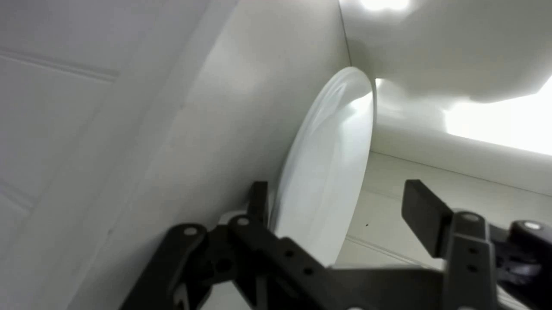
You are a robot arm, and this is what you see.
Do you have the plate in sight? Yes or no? Yes
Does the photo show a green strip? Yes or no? No
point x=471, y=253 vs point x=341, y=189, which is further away Point x=341, y=189
